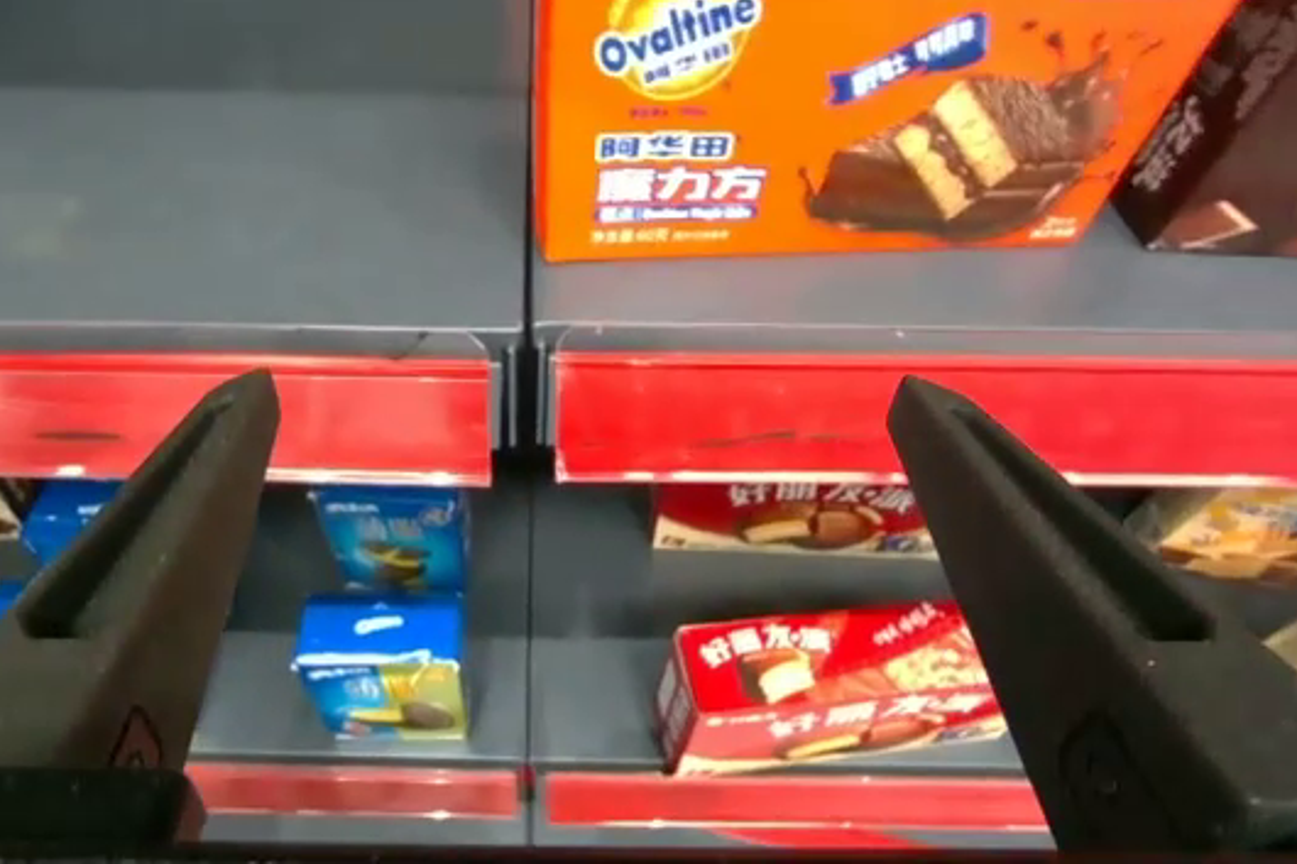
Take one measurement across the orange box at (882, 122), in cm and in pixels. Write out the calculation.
Real size: about 17.4 cm
Opposite edges: (537, 122), (1153, 122)
Apparent size = 1153 - 537 = 616 px
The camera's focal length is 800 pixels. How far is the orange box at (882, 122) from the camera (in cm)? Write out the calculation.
Distance from the camera = focal length * real size / apparent size = 800 * 17.4 / 616 = 22.6 cm
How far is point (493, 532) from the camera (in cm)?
67.1
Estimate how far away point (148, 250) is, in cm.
26.2
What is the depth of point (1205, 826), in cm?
6.6
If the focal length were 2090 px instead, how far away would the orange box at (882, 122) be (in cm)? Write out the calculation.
Distance from the camera = focal length * real size / apparent size = 2090 * 17.4 / 616 = 59.0 cm
